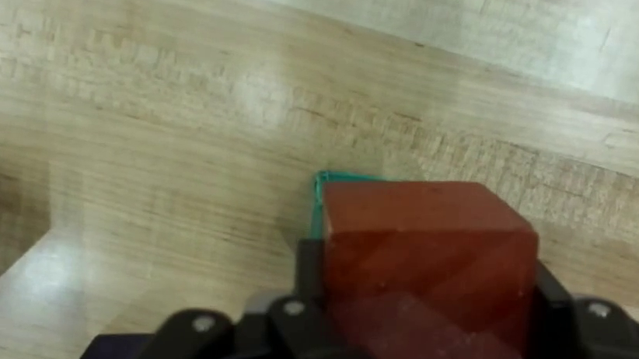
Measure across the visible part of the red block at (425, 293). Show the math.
Real size ≈ 5.1 cm
Endpoints: (323, 292), (531, 295)
Size in the image = √((531 − 323)² + (295 − 292)²) = 208 px
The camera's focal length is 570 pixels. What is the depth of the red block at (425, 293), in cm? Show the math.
Distance from the camera = focal length × real size / size in the image = 570 × 5.1 / 208 = 14.0 cm
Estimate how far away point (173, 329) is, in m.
0.113
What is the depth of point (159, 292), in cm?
24.2
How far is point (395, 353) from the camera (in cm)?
14.0
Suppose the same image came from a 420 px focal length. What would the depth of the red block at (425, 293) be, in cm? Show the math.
Distance from the camera = focal length × real size / size in the image = 420 × 5.1 / 208 = 10.3 cm
